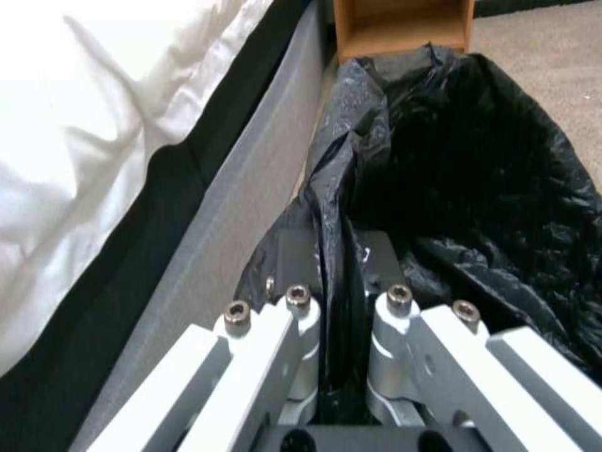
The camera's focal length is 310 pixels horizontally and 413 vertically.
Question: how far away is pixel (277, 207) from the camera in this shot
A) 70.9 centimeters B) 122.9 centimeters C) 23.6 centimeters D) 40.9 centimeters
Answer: A

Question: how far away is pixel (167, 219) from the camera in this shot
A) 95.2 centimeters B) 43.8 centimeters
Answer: B

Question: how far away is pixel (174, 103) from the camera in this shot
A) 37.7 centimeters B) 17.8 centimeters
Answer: A

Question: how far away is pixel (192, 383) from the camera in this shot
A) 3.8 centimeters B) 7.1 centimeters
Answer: B

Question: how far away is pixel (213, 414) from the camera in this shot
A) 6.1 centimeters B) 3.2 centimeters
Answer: A

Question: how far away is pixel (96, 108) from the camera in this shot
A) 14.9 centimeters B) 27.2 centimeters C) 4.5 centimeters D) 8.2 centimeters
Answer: B

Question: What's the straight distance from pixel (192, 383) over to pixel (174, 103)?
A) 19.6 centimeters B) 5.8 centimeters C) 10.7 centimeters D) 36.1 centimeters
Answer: D

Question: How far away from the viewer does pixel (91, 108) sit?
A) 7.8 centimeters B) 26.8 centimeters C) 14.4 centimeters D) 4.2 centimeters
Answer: B

